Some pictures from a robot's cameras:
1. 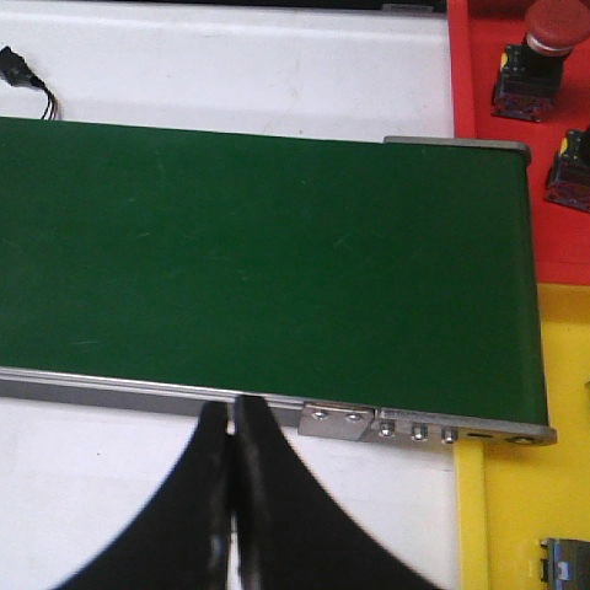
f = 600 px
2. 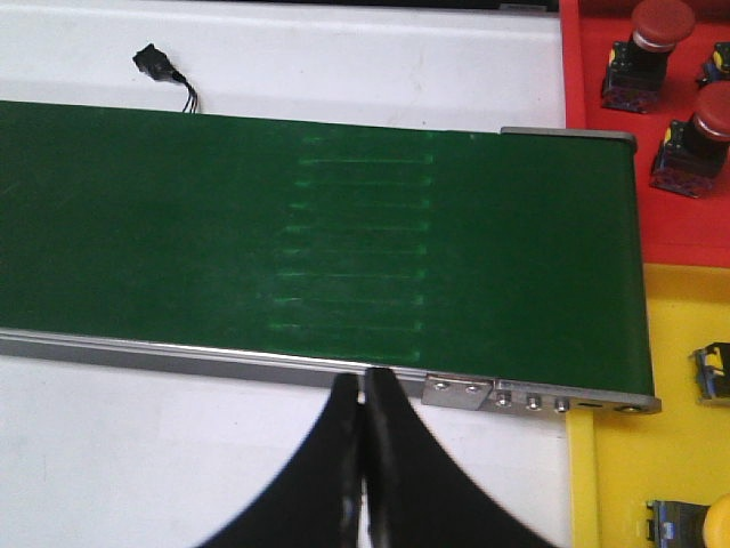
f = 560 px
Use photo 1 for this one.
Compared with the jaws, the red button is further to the right in the image.
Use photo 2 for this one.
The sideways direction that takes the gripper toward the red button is right.
